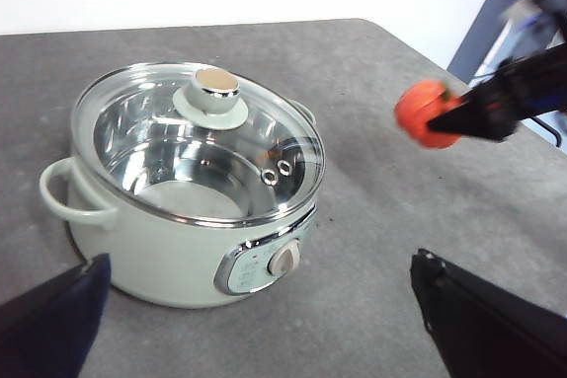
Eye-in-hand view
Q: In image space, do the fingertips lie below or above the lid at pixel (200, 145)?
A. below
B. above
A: A
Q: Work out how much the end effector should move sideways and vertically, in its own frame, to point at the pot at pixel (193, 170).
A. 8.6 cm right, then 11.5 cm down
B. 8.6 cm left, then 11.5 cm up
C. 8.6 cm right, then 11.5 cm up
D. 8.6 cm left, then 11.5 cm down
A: D
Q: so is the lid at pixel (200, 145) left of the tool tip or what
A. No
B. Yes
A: B
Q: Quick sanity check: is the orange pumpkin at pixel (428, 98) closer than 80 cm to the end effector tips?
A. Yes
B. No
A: A
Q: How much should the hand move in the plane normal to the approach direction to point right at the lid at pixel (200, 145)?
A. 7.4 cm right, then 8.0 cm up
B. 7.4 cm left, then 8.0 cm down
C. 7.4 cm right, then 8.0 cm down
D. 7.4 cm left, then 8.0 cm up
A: B
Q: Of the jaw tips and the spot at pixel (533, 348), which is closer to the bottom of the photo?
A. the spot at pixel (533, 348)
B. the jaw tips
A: A
